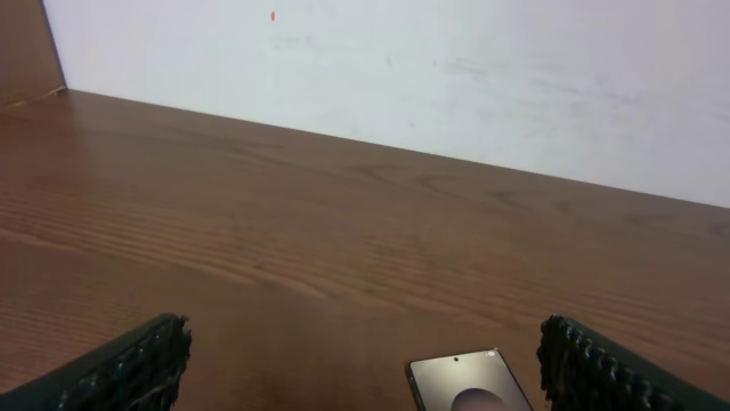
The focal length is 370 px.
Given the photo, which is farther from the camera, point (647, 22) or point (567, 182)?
point (567, 182)

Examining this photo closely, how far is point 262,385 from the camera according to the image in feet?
0.814

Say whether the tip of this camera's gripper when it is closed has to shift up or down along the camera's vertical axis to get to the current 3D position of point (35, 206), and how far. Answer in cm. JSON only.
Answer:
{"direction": "up", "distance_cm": 3.4}

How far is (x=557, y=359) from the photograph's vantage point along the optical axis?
3.57 inches

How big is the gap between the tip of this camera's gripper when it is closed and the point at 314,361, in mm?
195

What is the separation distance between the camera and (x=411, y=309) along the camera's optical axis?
0.325 metres

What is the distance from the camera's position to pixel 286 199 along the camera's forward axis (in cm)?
44.5

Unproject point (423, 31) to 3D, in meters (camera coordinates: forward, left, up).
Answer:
(0.531, -0.080, 0.251)

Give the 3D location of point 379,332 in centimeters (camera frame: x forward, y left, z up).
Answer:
(30.0, -0.9, -10.3)

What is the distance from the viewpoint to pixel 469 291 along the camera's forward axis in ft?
1.167

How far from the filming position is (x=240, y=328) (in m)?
0.284

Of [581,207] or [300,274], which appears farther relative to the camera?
[581,207]

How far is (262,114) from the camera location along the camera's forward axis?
0.617 meters

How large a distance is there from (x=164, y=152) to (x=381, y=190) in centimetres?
29.6

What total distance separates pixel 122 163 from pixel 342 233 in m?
0.295

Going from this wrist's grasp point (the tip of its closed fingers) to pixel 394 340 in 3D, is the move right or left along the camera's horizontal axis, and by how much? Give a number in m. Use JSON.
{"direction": "right", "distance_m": 0.022}

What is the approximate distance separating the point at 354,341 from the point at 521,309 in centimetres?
16.5

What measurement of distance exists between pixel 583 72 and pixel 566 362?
575mm

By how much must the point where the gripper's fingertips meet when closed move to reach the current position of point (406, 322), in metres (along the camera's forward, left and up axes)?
(0.217, -0.034, -0.064)

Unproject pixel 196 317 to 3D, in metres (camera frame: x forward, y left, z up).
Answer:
(0.285, 0.132, -0.086)

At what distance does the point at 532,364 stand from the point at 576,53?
0.449 meters

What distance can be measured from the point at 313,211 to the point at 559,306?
274 mm

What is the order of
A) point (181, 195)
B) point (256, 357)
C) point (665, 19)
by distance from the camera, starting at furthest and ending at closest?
point (665, 19), point (181, 195), point (256, 357)

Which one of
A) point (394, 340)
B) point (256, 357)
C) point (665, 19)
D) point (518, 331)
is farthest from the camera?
point (665, 19)

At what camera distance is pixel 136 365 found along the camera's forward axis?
0.076 metres

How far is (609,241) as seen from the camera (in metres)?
0.470
